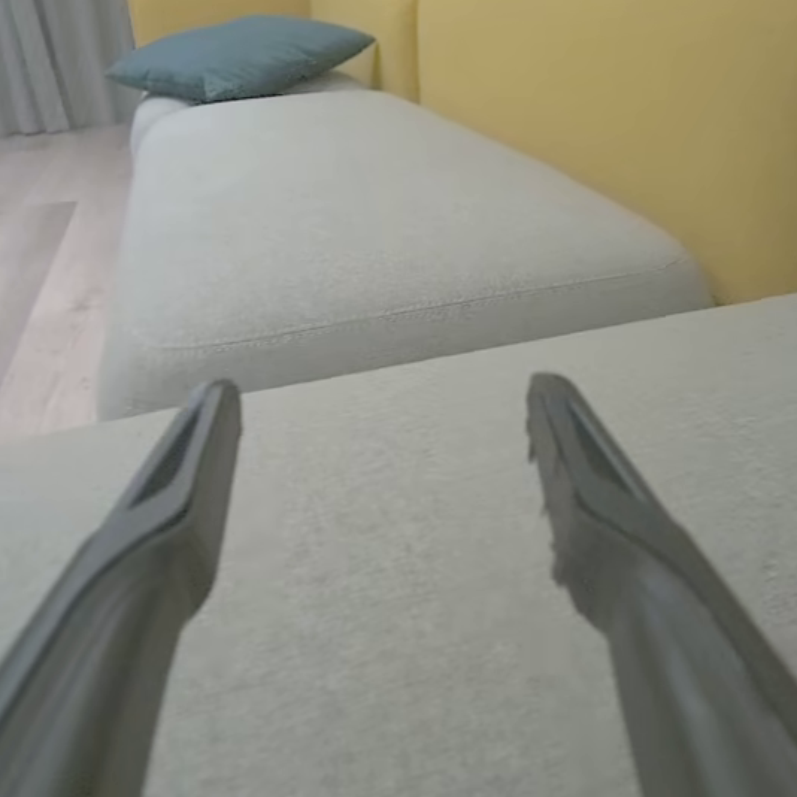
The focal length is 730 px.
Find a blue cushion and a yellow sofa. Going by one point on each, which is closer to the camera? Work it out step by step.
Blue cushion: at (239, 54), depth ≈ 159.2 cm
Yellow sofa: at (767, 36), depth ≈ 61.6 cm
Comparison: 61.6 < 159.2
Closer to the camera: yellow sofa
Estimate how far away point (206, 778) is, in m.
0.212
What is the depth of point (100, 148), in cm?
299.2
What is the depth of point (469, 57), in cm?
126.5
